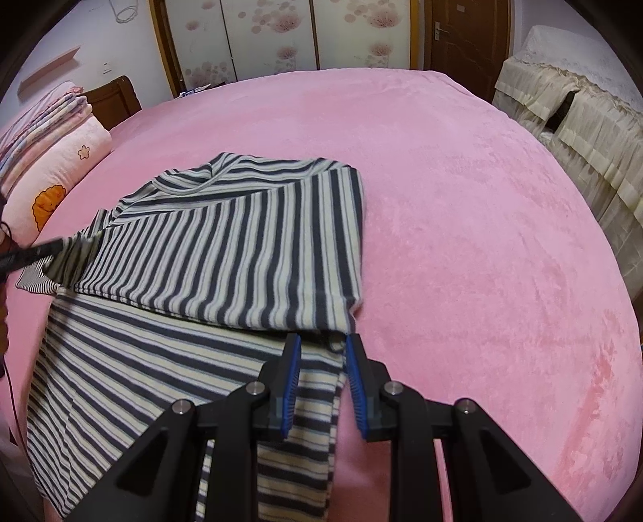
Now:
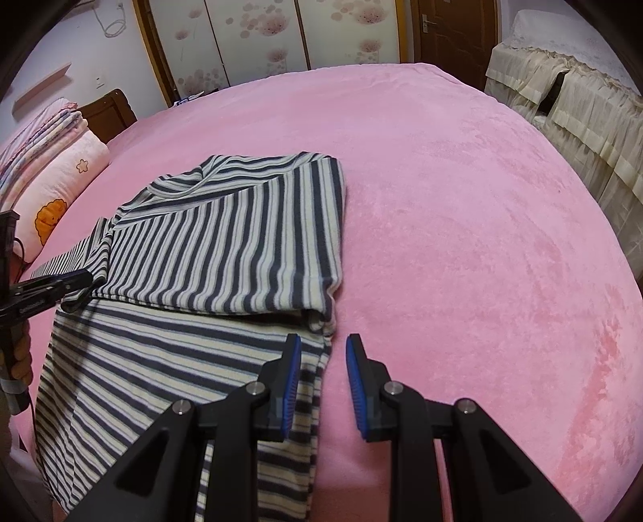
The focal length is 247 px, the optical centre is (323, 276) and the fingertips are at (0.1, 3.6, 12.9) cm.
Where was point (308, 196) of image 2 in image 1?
[327, 207]
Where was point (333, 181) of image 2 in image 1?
[354, 193]
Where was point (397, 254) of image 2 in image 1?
[416, 274]
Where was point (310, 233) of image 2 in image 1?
[330, 248]
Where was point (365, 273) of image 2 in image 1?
[385, 292]
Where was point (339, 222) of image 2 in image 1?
[360, 238]
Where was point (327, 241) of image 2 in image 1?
[349, 259]
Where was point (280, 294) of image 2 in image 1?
[302, 313]
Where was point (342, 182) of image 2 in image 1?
[362, 195]
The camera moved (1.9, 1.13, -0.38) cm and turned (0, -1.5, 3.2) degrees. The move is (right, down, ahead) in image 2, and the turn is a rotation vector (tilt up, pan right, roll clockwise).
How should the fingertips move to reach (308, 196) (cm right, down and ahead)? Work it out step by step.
Match in image 1: (327, 207)
Lens distortion: small
Corrected for the turn = (327, 207) rotated by (0, 1.5, -3.2) degrees = (330, 207)
Shift in x = 330 - 308 = 22 px
Pixels from centre = 330 - 323 = 7 px
Depth = (focal length * move right - pixels from centre * move ahead) / shift = (247 * 1.9 - 7 * (-0.38)) / 22 = (469.3 - (-2.66)) / 22 = 471.96 / 22 = 21.5 cm
Right of the camera: about -1.4 cm
Down from the camera: about -7.3 cm
Offset = (right, down, depth) - fingertips = (-1.4, -7.3, 21.5) - (0.1, 3.6, 12.9) = (-1.5, -10.9, 8.6) cm
Between the fingers? no
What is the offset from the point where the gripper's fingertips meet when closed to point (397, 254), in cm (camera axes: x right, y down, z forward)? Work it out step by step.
Match in image 1: (416, 274)
Lens distortion: too large to triangulate
Depth by eye: about 18.0 cm
Right of the camera: about 5.6 cm
Down from the camera: about -1.7 cm
Offset = (right, down, depth) - fingertips = (5.6, -1.7, 18.0) - (0.1, 3.6, 12.9) = (5.5, -5.3, 5.1) cm
Between the fingers? no
